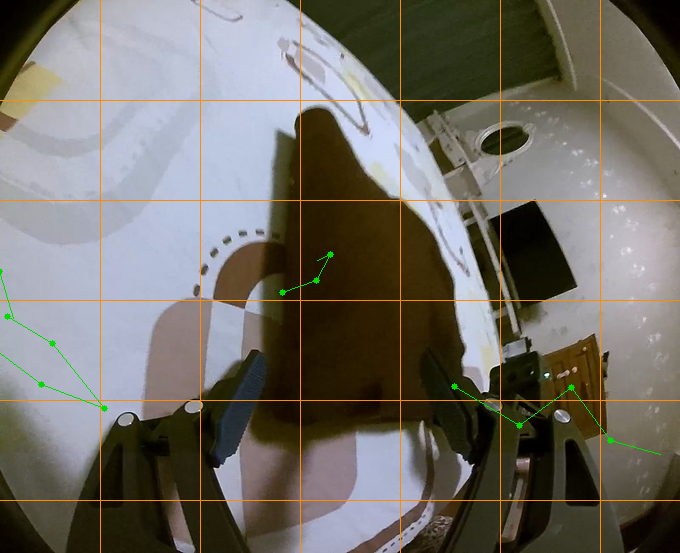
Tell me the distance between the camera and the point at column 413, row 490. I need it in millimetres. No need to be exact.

approx. 177 mm

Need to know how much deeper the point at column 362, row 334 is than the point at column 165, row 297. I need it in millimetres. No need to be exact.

approx. 40 mm

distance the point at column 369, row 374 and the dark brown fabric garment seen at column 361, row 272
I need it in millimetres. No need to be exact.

approx. 55 mm

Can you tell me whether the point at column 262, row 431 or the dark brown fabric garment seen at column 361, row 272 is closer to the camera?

the point at column 262, row 431

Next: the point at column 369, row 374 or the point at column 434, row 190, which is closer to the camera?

the point at column 369, row 374

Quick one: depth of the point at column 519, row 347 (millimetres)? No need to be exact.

approx. 1455 mm

